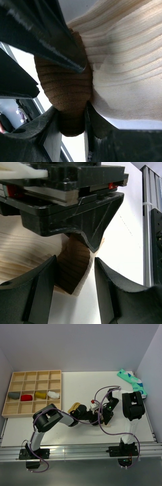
How far is the long ribbed beige sock at (146, 55) from my fingertips? The long ribbed beige sock at (146, 55) lies roughly 0.081 metres from the fingertips.
